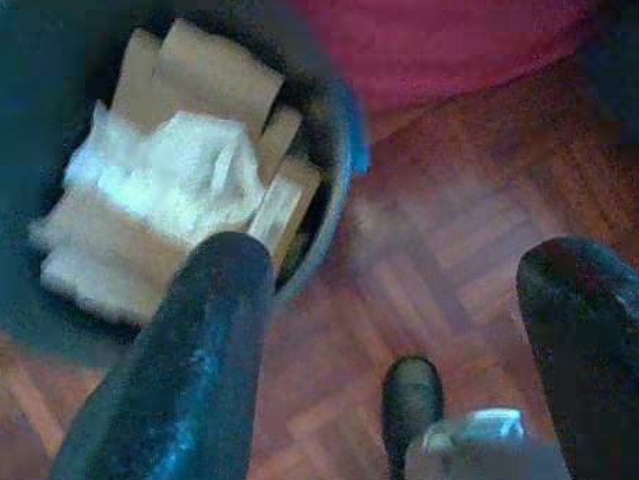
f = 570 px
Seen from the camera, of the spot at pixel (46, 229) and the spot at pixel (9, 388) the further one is the spot at pixel (9, 388).
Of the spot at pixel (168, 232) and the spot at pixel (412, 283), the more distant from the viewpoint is the spot at pixel (412, 283).
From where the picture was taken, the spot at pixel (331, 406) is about 65.3 cm away.
